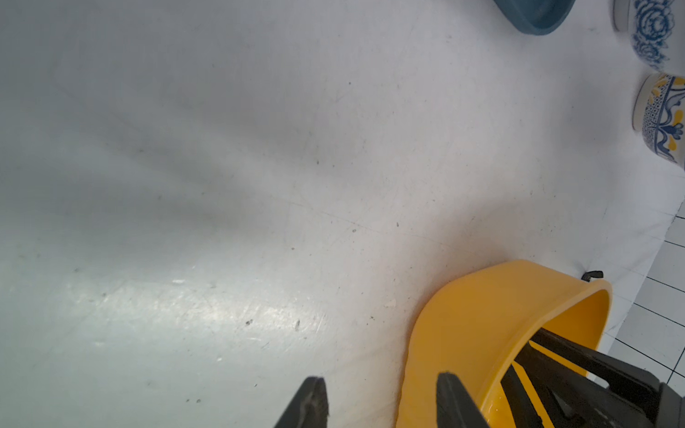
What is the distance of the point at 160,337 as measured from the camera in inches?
4.83

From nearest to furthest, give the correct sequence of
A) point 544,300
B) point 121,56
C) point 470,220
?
point 121,56
point 544,300
point 470,220

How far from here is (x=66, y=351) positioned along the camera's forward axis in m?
0.108

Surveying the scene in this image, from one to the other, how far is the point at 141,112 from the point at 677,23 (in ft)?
0.934

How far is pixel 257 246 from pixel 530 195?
0.707 ft

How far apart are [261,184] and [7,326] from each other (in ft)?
0.266

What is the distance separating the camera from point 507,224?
0.231m

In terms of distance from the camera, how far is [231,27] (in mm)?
101

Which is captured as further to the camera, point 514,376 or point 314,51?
point 514,376

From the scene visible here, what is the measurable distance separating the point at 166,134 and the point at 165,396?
0.321 ft

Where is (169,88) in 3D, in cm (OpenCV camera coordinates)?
(-5.2, -3.6, 9.9)

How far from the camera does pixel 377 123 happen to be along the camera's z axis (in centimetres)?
14.0

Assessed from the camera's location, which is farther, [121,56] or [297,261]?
[297,261]

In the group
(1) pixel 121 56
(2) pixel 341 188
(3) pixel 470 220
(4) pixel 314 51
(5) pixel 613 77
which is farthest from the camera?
(5) pixel 613 77

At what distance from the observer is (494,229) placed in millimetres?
223

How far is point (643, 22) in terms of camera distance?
18.7 centimetres

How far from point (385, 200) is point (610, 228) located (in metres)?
0.395

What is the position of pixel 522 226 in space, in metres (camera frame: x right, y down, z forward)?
(0.151, 0.010, 0.246)

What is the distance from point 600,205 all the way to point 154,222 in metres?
0.418

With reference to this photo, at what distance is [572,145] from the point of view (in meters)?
0.248

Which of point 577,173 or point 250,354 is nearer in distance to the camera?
point 250,354

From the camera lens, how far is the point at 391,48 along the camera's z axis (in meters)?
0.131

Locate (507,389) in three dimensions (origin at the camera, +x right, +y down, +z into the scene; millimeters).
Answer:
(102, 101, 183)
